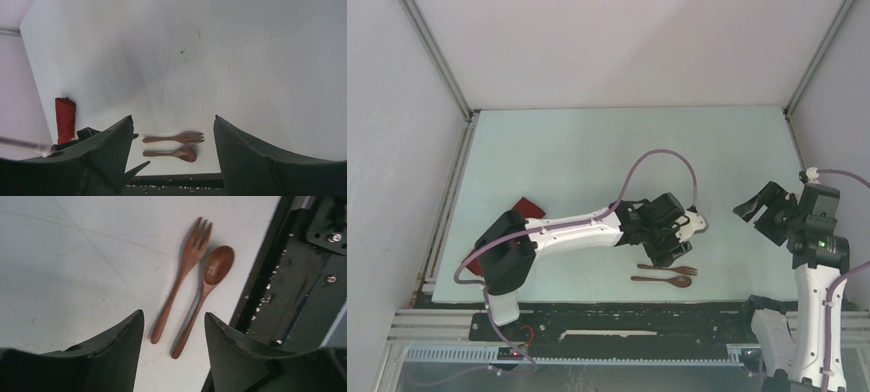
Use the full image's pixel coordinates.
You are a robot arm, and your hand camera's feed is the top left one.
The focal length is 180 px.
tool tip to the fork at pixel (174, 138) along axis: 94 millimeters
